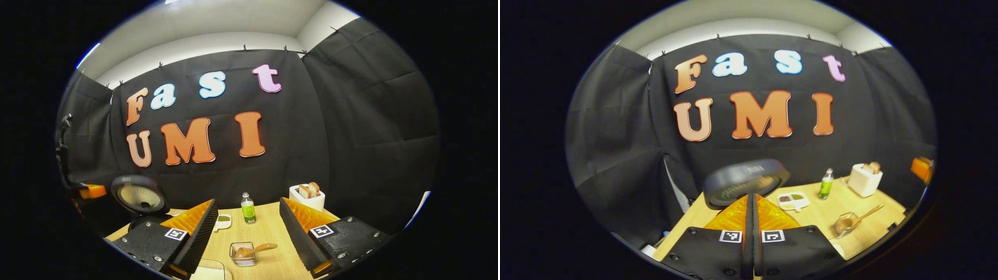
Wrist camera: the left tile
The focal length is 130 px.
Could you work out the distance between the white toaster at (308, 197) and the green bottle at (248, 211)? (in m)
About 0.284 metres apart.

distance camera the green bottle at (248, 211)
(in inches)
Around 21.1 inches.

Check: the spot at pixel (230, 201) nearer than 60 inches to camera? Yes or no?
yes

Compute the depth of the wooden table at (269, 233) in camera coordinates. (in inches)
Approximately 17.0 inches.

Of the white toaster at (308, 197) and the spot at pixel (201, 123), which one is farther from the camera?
That's the spot at pixel (201, 123).

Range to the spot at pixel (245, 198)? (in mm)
It's roughly 555 millimetres from the lens.

